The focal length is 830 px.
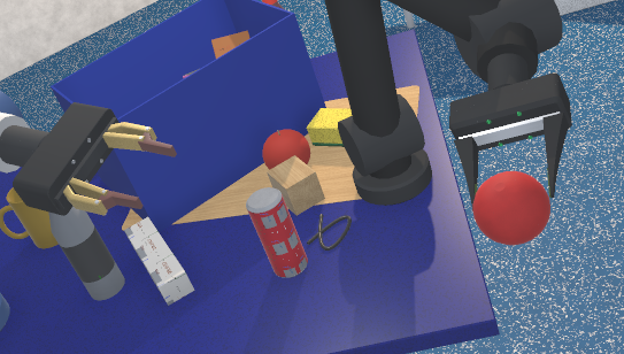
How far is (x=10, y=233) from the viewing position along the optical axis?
57.18 inches

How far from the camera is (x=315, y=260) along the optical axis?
48.09 inches

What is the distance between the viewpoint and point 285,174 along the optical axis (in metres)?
1.32

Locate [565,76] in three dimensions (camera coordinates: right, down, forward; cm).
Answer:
(78.5, -31.2, 262.2)

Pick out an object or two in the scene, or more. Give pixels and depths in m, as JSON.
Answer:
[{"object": "can", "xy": [277, 232], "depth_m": 1.154}, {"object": "bottle", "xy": [87, 253], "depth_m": 1.240}, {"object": "box", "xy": [159, 261], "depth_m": 1.262}]

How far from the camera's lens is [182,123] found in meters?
1.35

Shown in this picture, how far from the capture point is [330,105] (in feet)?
5.12

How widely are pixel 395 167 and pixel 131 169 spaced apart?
422 millimetres

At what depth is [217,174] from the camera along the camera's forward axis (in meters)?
1.42

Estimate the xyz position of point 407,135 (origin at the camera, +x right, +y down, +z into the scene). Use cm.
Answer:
(13.9, -6.2, 122.6)

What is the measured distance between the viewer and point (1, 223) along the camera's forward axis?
1436 mm

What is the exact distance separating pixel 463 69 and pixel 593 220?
896mm

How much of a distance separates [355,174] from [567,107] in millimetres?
436

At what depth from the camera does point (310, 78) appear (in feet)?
4.81
